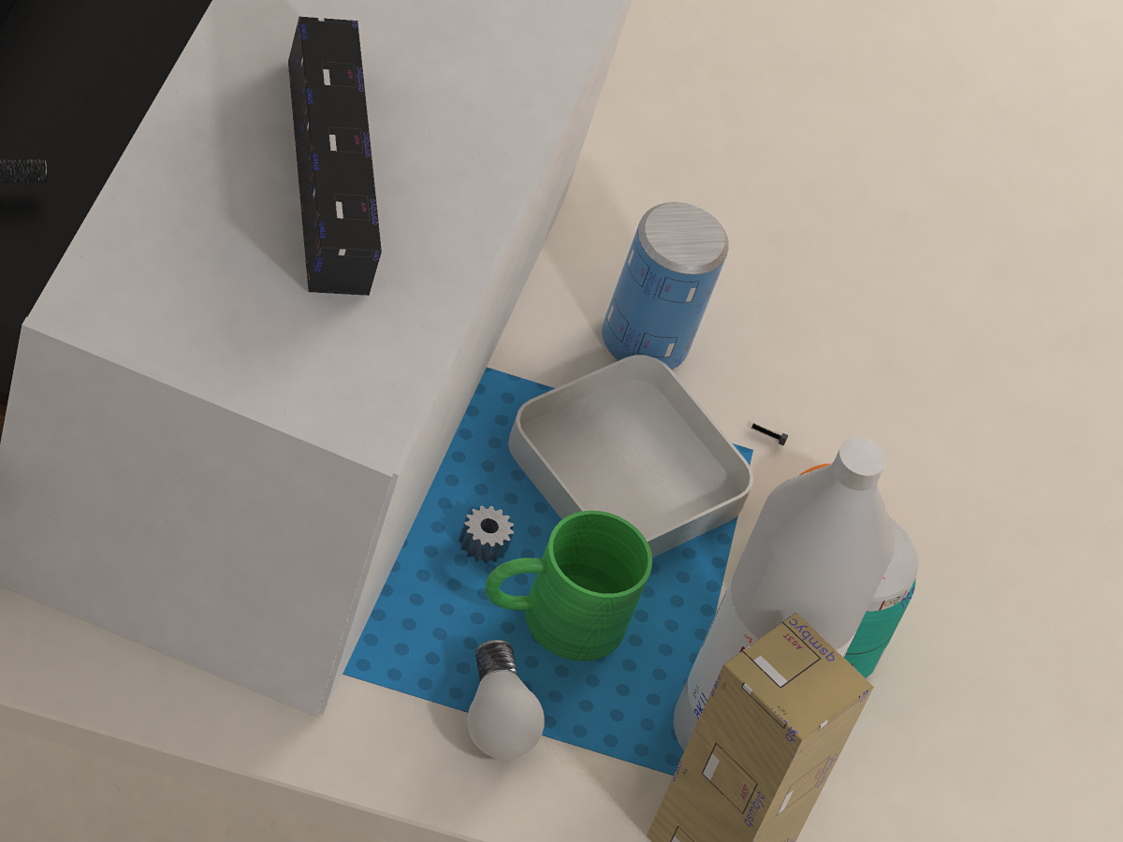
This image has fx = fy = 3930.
The depth offset of the bolt near (771, 434) relative to the box near (764, 741) is 0.38 meters.
Straight-line distance, the bulb near (503, 705) to the bolt near (771, 434): 0.36 meters.
Seen from the camera, the bulb near (503, 705) lies at a depth of 2.58 meters.
The box near (764, 741) and the surface at (544, 617) sit about 0.26 meters from each other.
The surface at (28, 558) lies at roughly 2.58 meters from the camera.
The distance separating the surface at (568, 175) and the surface at (477, 517) is roughly 0.29 meters.
